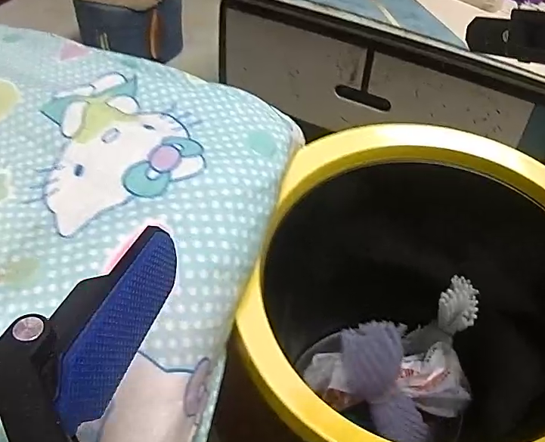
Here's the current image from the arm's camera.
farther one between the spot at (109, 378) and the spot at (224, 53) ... the spot at (224, 53)
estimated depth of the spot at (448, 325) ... 40.9 cm
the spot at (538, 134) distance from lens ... 66.7 cm
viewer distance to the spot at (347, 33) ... 71.3 cm
